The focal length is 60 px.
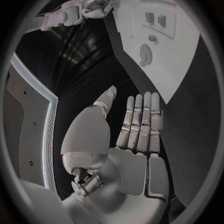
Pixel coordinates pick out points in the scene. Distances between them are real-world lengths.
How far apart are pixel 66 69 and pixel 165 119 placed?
1.715 metres

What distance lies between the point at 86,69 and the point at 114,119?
1204 mm

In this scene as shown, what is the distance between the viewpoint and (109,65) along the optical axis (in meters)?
1.088

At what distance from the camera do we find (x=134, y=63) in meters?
0.275

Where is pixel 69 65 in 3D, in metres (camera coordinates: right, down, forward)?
(-0.928, -0.819, 1.056)

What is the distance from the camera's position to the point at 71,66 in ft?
3.578

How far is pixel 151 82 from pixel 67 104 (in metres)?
1.448

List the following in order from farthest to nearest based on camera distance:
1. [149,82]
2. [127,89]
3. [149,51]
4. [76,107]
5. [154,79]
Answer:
[76,107], [127,89], [149,82], [154,79], [149,51]

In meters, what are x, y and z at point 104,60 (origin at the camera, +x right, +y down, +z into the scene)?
(-0.182, -0.888, 1.194)

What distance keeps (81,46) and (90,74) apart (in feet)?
1.698

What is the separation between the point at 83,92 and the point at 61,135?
0.796 meters

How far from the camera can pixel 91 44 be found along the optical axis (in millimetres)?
958

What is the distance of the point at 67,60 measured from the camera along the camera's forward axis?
0.974 meters

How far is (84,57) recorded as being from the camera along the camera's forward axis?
1.083 meters

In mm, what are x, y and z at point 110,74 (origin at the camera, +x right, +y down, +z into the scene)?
(-41, -500, 1001)

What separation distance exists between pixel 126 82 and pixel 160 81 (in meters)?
0.742

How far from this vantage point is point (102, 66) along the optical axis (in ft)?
3.782

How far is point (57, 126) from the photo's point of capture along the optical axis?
1.089 metres

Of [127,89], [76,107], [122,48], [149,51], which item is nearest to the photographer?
[149,51]

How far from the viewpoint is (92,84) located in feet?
3.471

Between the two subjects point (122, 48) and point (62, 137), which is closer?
point (122, 48)

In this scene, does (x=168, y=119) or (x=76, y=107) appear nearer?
(x=168, y=119)

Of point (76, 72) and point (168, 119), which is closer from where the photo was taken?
point (168, 119)
